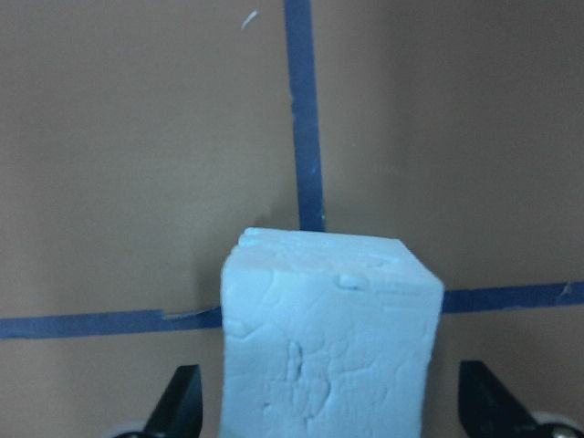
Estimate the camera's range to the point at [374, 234].
a) 6.7 inches
b) 9.8 inches
c) 3.2 inches
d) 4.6 inches
-> a
distance camera the point at [355, 213]
a) 48.8 inches
b) 25.1 inches
c) 12.9 inches
d) 6.7 inches
-> d
How far is the point at [566, 45] from where the picture was taken?
a) 23.8 inches
b) 6.2 inches
c) 9.7 inches
d) 15.2 inches
-> b
